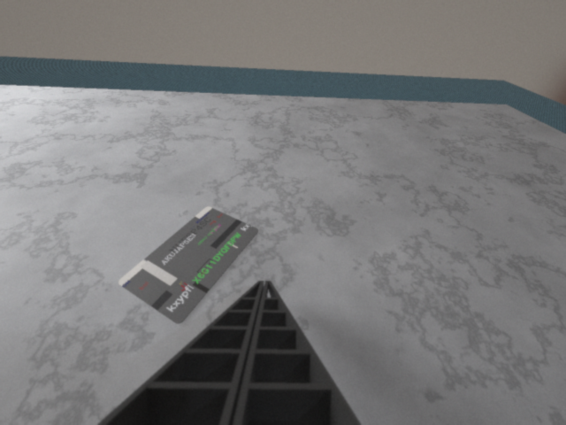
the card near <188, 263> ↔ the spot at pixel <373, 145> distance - 26cm
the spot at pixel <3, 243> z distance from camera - 17cm
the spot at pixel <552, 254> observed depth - 19cm
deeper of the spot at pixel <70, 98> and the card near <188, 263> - the spot at pixel <70, 98>
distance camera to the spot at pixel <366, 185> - 25cm
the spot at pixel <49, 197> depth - 21cm
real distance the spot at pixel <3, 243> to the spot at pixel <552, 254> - 42cm
